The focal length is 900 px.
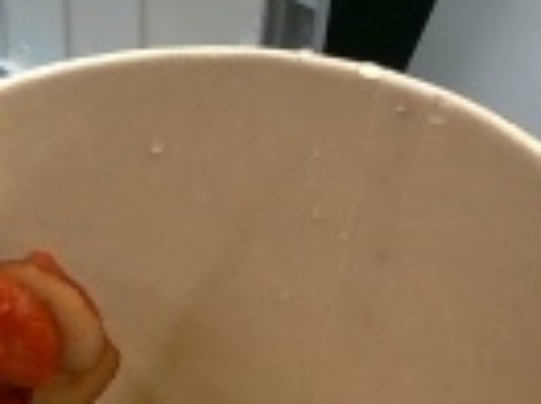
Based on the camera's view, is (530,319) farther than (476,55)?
No

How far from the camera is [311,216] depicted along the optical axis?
0.118 m

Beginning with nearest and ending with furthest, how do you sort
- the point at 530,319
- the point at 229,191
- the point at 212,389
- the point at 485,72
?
1. the point at 530,319
2. the point at 229,191
3. the point at 212,389
4. the point at 485,72

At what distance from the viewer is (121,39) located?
25.5 centimetres

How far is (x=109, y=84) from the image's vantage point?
0.102 m

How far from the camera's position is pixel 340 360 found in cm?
12.7

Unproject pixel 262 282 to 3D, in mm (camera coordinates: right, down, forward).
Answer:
(-2, 11, 126)

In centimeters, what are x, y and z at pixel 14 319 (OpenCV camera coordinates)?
(-2.6, 1.2, 8.9)

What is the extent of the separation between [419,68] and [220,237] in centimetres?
172.5

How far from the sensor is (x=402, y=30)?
1.504 metres

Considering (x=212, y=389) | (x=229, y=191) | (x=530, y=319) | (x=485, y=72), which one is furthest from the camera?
(x=485, y=72)

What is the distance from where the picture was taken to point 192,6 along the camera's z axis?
8.99 inches

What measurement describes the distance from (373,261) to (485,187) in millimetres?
21

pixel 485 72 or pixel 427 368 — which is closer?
pixel 427 368

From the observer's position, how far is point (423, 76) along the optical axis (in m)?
1.797

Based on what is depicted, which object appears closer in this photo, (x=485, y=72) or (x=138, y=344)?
(x=138, y=344)

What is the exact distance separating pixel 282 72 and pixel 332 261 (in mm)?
28

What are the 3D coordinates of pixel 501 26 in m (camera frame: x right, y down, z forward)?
(0.392, -0.304, 1.668)

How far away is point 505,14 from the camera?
1.661 m

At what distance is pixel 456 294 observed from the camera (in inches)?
4.09

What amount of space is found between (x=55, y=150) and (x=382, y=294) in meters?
0.045

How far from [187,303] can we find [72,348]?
3.2 centimetres

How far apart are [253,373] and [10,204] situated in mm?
53
